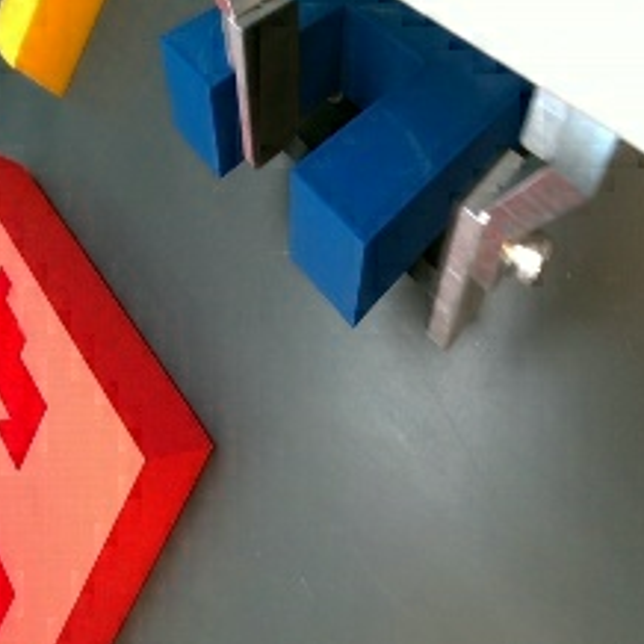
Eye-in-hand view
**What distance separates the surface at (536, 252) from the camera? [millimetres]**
Approximately 104 millimetres

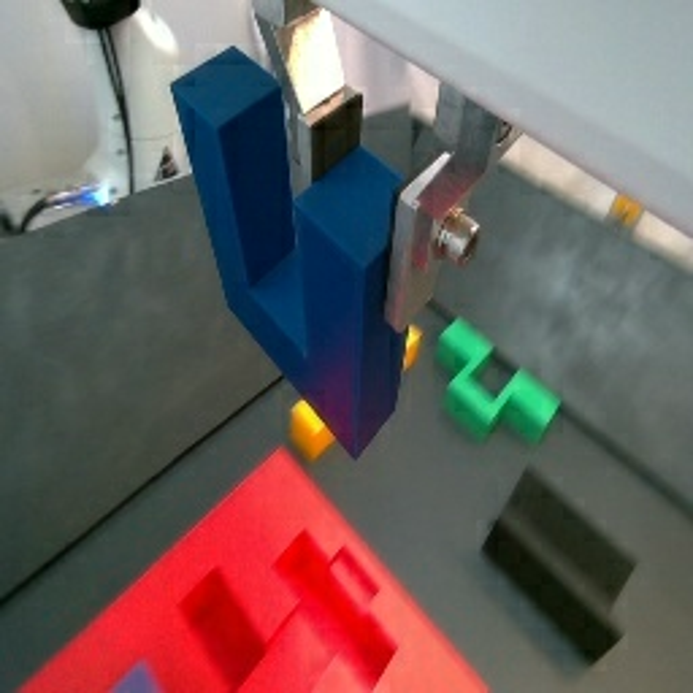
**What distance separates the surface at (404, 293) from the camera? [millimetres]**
Approximately 125 millimetres

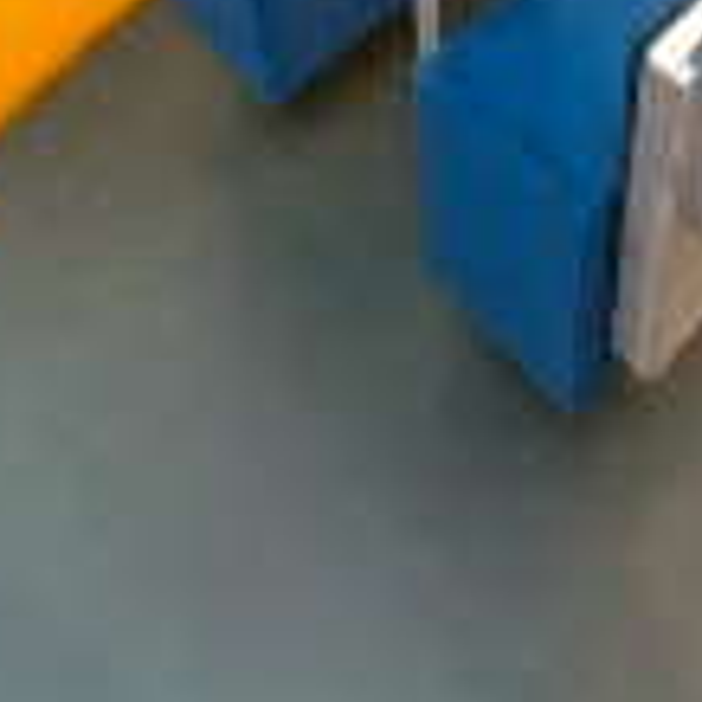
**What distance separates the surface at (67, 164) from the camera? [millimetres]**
Approximately 198 millimetres

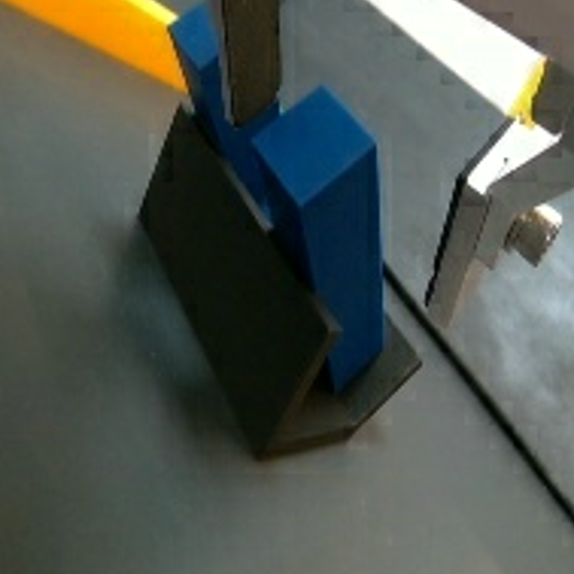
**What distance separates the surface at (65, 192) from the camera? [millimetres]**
Approximately 217 millimetres

